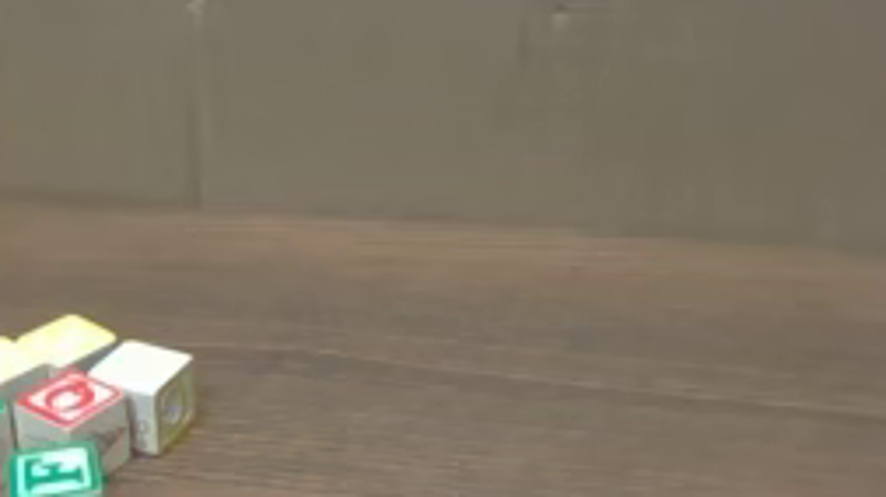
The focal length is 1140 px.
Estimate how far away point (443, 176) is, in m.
0.639
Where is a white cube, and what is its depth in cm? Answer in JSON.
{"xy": [78, 407], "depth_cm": 41.3}
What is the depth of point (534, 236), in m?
0.628
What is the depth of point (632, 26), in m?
0.591
